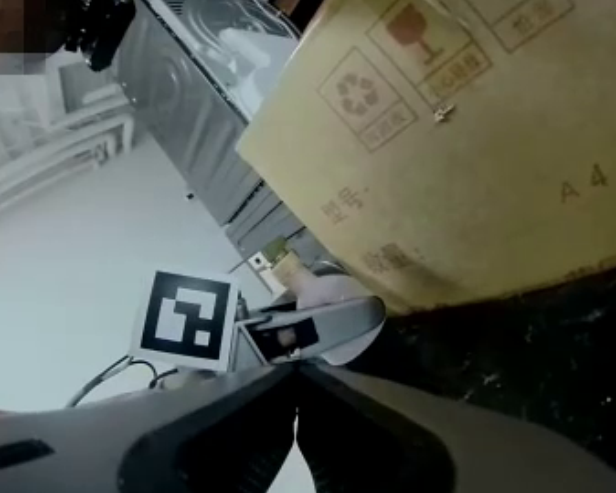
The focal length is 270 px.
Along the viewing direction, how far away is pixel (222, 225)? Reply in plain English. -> In this image, the depth of pixel (222, 225) is roughly 102.2 cm.
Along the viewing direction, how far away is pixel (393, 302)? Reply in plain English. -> In this image, the depth of pixel (393, 302) is roughly 33.0 cm.
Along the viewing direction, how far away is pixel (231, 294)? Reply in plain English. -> In this image, the depth of pixel (231, 294) is roughly 18.1 cm.
